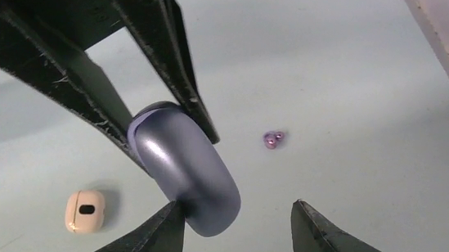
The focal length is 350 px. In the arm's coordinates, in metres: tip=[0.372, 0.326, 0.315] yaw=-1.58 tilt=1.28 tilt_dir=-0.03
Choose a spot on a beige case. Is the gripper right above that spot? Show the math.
Beige case: pixel (85, 203)
Going straight down, the gripper lands at: (237, 209)
Offset right in the image ≈ -0.172 m
Offset up in the image ≈ 0.081 m
Image right, in the arm's axes = (cos(yaw), sin(yaw)) = (cos(-1.58), sin(-1.58)) = (-0.009, -1.000)
Image up, in the arm's axes = (-sin(yaw), cos(yaw)) = (1.000, -0.009)
Move = offset right × image right + offset up × image up = -0.172 × (-0.009, -1.000) + 0.081 × (1.000, -0.009) = (0.083, 0.171) m
Target = tip + move = (0.372, 0.326) + (0.083, 0.171) = (0.455, 0.497) m
Length of the move = √(0.083² + 0.171²) = 0.190 m
Lined up (within 0.02 m)? 0.190 ≥ 0.02, so no
